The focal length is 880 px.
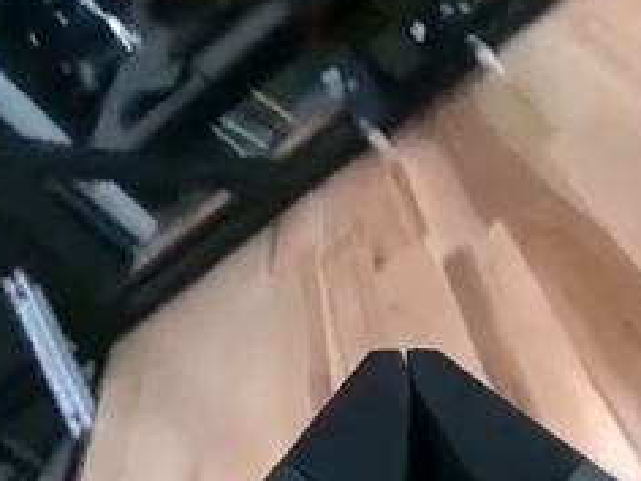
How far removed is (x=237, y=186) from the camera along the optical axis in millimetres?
738

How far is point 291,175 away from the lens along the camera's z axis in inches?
28.91

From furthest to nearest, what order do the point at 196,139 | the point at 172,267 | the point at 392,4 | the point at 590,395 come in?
the point at 196,139 > the point at 172,267 > the point at 392,4 > the point at 590,395

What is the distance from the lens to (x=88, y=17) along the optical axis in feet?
11.819

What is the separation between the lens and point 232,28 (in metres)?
1.113

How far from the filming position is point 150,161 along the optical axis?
73.2 cm

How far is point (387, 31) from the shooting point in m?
0.691

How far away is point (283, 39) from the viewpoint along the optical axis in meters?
1.061

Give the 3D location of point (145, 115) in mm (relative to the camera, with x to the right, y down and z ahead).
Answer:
(-215, -154, 1085)

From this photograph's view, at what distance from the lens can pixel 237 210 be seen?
0.756 m

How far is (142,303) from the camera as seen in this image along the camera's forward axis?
78.2 centimetres

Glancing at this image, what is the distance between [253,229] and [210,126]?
351mm

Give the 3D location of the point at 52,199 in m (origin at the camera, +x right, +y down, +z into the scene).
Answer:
(-0.230, -0.035, 0.759)

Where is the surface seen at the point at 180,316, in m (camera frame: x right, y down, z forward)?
(-0.116, 0.063, 0.733)

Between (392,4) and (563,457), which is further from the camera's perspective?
(392,4)

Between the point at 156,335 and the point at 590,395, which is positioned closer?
the point at 590,395

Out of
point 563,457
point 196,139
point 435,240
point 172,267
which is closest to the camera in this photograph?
point 563,457

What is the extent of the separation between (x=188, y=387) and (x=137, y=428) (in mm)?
49

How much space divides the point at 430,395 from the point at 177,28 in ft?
1.560

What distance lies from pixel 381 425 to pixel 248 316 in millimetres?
571

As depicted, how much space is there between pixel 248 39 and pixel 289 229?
42.6 cm

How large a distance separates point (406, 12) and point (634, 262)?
352 mm
